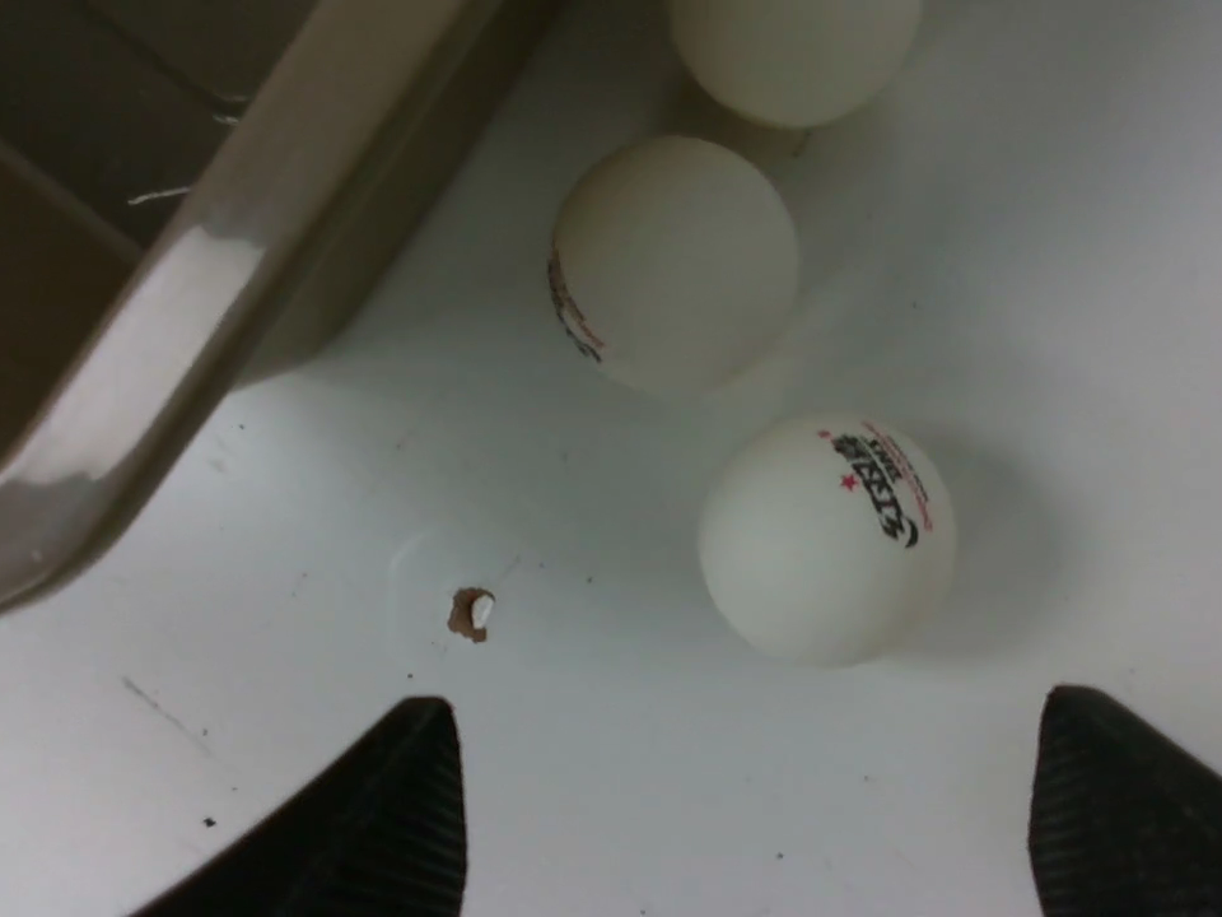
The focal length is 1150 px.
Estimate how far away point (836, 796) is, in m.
0.198
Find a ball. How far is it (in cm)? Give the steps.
Position in the image: (672, 240)
Endpoints: (570, 336), (777, 192)
Apparent size = sqrt((777 - 570)**2 + (336 - 192)**2) = 252 px
Physical size ~ 3.8 cm
Depth = focal length * physical size / apparent size = 1150 * 3.8 / 252 = 17.3 cm
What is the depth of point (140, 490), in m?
0.121
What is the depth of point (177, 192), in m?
0.211
